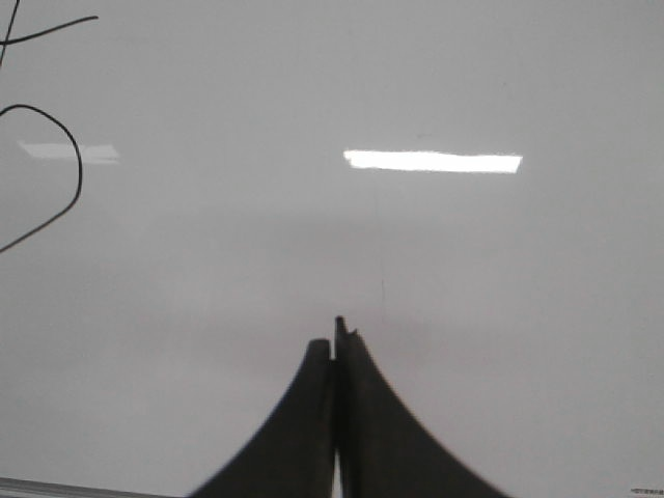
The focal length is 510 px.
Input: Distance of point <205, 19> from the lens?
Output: 31.9cm.
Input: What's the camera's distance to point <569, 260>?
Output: 30.7cm.
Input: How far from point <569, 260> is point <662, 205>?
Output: 6.0cm.
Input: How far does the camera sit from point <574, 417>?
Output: 31.5cm.
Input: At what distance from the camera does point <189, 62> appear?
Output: 32.2cm.
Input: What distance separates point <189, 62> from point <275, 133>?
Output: 7.0cm.
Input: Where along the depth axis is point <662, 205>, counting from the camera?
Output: 29.9cm.
